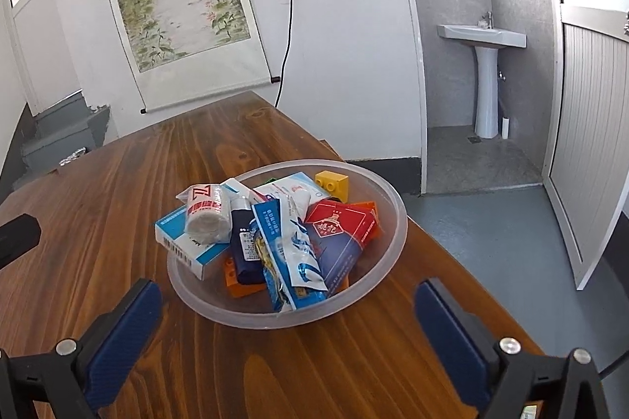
In Hebrew reading order, which of the white bandage roll or the red cigarette pack would be read first? -> the red cigarette pack
If the hand sits mid-frame, which side of it, right or left, has more room to spare because of the white bandage roll? -> right
